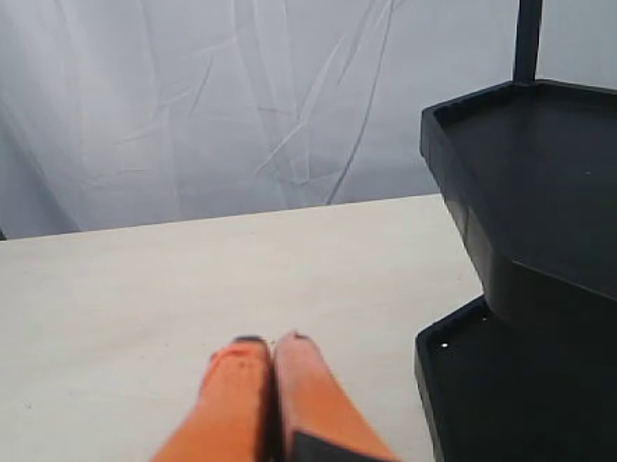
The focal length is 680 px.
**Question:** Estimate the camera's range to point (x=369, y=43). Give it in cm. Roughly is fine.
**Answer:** 78 centimeters

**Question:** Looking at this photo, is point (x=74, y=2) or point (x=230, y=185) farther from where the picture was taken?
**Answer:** point (x=230, y=185)

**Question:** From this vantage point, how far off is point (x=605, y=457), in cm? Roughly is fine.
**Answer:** 39 centimeters

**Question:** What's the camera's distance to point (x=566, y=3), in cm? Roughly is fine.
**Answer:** 78 centimeters

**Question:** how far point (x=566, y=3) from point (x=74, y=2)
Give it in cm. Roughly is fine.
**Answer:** 54 centimeters

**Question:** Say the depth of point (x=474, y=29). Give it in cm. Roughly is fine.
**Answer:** 79 centimeters

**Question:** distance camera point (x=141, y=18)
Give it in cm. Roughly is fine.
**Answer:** 72 centimeters

